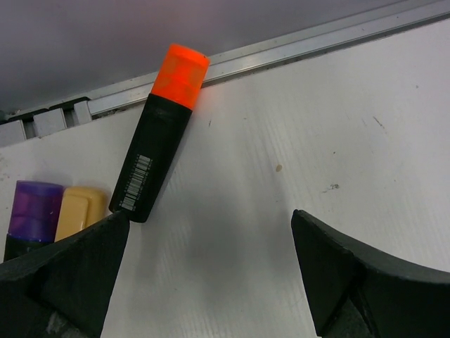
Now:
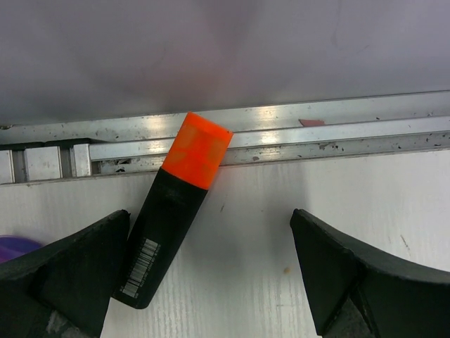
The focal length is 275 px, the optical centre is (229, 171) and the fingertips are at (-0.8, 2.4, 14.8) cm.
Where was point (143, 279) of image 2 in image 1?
[139, 192]
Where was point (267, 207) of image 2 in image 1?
[248, 115]
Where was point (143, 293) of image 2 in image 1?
[140, 207]
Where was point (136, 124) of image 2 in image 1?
[126, 85]
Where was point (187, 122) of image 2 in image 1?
[169, 53]
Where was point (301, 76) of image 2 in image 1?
out of view
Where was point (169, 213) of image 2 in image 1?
[159, 129]
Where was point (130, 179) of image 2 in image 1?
[124, 114]
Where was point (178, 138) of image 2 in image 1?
[162, 67]
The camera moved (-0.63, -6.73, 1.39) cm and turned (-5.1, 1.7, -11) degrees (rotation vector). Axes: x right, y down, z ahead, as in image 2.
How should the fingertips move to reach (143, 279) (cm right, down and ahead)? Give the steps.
Match in image 1: (139, 192)
Lens distortion: small
Corrected for the turn = (139, 192) rotated by (5.1, -1.7, 11) degrees = (130, 149)
Shift in y = 149 − 279 = -130 px
Pixels from centre = 149 − 171 = -22 px
Depth = (focal length × move down − pixels from centre × move ahead) ÷ shift = (275 × (-6.73) − (-22) × 1.39) ÷ (-130) = (-1850.75 − (-30.58)) ÷ (-130) = -1820.17 ÷ (-130) = 14.0 cm
Right of the camera = (x − centre x) × depth ÷ focal length = (143 − 229) × 14.0 ÷ 275 = -4.4 cm
Down from the camera = (y − centre y) × depth ÷ focal length = (279 − 171) × 14.0 ÷ 275 = 5.5 cm
From the fingertips = (right, down, depth) − fingertips = (-4.4, 5.5, 14.0) − (-0.8, 2.4, 14.8) = (-3.6, 3.1, -0.8) cm
Between the fingers? maybe
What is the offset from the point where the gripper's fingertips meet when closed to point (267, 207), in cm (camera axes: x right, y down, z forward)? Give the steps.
Match in image 1: (248, 115)
Lens distortion: small
Corrected for the turn = (248, 115) rotated by (5.1, -1.7, 11) degrees = (253, 93)
Shift in y = 93 − 207 = -114 px
Pixels from centre = 93 − 171 = -78 px
Depth = (focal length × move down − pixels from centre × move ahead) ÷ shift = (275 × (-6.73) − (-78) × 1.39) ÷ (-114) = (-1850.75 − (-108.42)) ÷ (-114) = -1742.33 ÷ (-114) = 15.3 cm
Right of the camera = (x − centre x) × depth ÷ focal length = (267 − 229) × 15.3 ÷ 275 = 2.1 cm
Down from the camera = (y − centre y) × depth ÷ focal length = (207 − 171) × 15.3 ÷ 275 = 2.0 cm
From the fingertips = (right, down, depth) − fingertips = (2.1, 2.0, 15.3) − (-0.8, 2.4, 14.8) = (2.9, -0.4, 0.5) cm
Between the fingers? maybe
